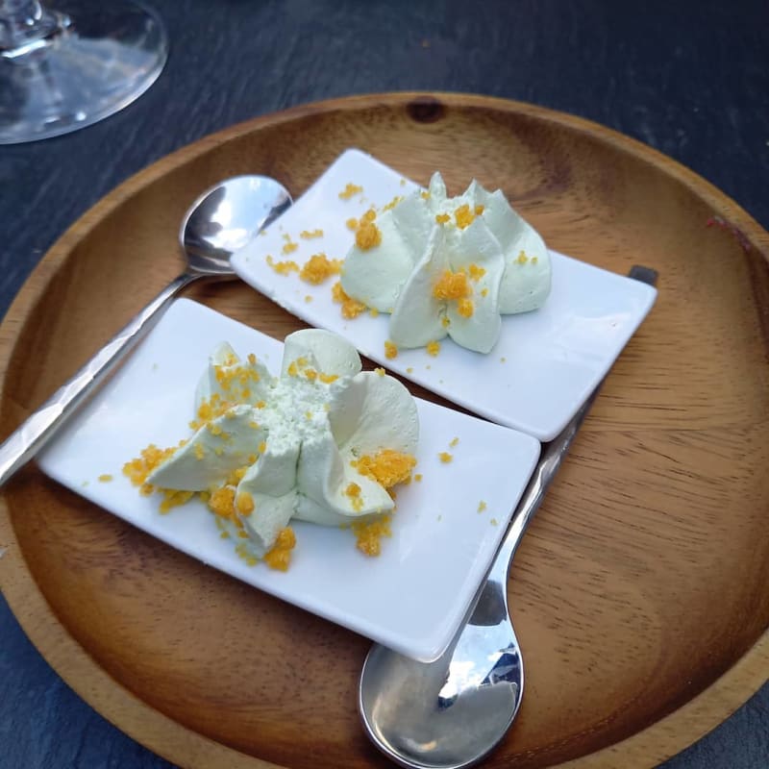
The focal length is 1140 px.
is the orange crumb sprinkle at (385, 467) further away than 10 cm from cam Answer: Yes.
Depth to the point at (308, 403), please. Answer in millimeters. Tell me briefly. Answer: The point at (308, 403) is at a depth of 309 mm.
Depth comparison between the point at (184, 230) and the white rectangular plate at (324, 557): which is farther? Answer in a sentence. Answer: Of the point at (184, 230) and the white rectangular plate at (324, 557), the more distant from the viewpoint is the point at (184, 230).
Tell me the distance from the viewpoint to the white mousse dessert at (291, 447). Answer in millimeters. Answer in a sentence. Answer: The estimated depth of the white mousse dessert at (291, 447) from the camera is 300 mm.
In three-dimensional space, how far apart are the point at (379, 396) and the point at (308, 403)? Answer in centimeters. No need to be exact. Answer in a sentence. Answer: The real-world distance between the point at (379, 396) and the point at (308, 403) is approximately 2 cm.
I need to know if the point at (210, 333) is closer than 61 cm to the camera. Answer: Yes.
